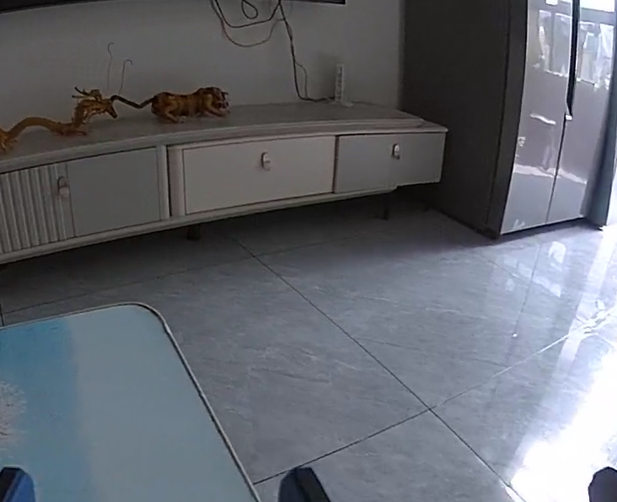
the white TV cabinet located at (190,178) vs the tall grey refrigerator located at (502,26) nearer ... the white TV cabinet
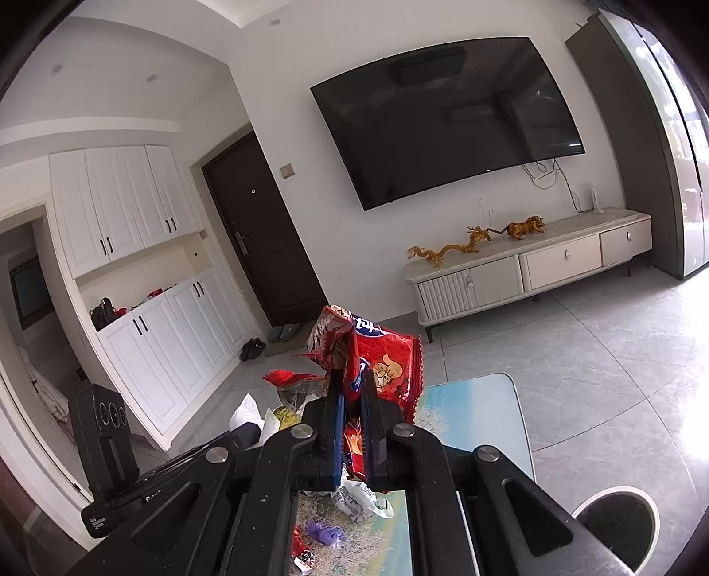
the dark door located at (262,239) vs the table located at (479,412) nearer ... the table
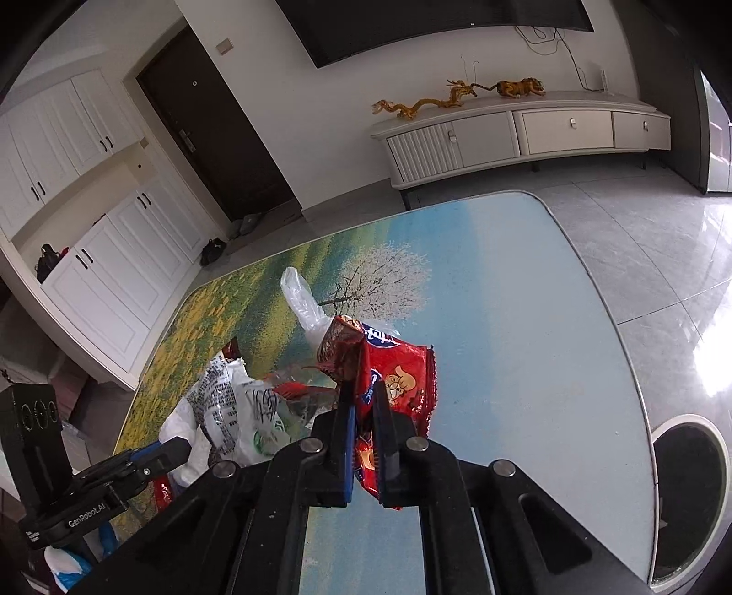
the red snack wrapper located at (403,380) vs the bag located at (238,412) nearer ... the red snack wrapper
